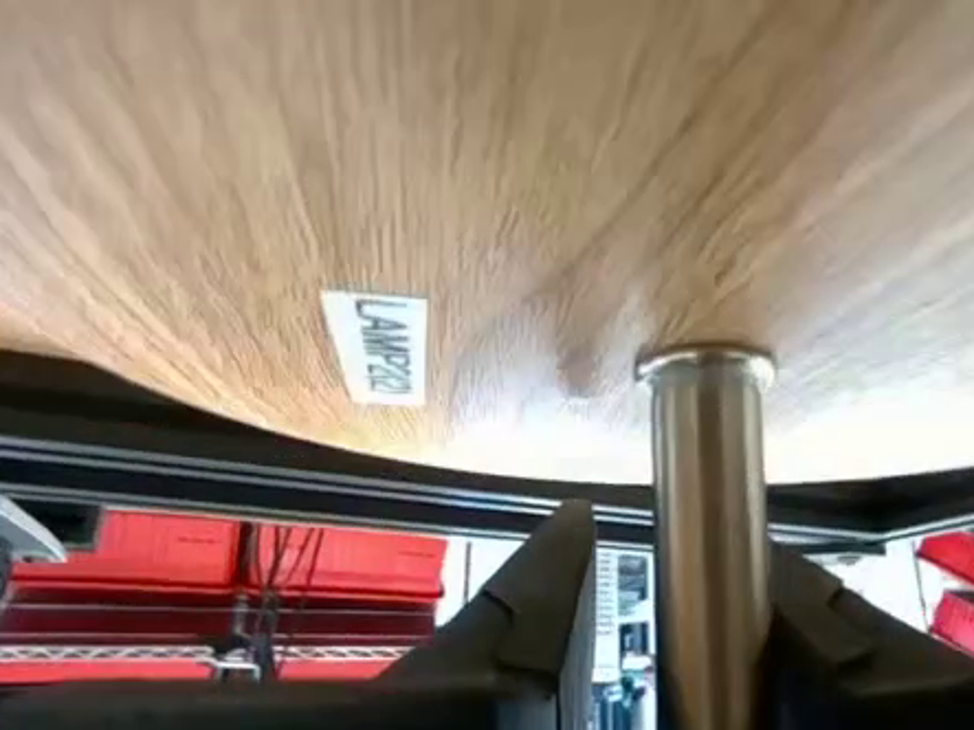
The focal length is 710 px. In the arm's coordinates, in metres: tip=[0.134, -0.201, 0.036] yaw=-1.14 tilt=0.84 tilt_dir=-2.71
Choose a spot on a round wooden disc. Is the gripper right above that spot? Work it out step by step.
Round wooden disc: pixel (915, 190)
Spot straight below the gripper: (626, 437)
Gap right in the picture ≈ 0.017 m
Gap up in the picture ≈ 0.063 m
Picture right, in the arm's axes = (cos(yaw), sin(yaw)) = (cos(-1.14), sin(-1.14)) = (0.418, -0.909)
Picture up, in the arm's axes = (-sin(yaw), cos(yaw)) = (0.909, 0.418)
Move = gap right × picture right + gap up × picture up = 0.017 × (0.418, -0.909) + 0.063 × (0.909, 0.418) = (0.064, 0.011) m
New position = tip + move = (0.134, -0.201) + (0.064, 0.011) = (0.198, -0.190) m
Distance to move = √(0.064² + 0.011²) = 0.065 m
Lined up (within 0.02 m)? 0.065 ≥ 0.02, so no
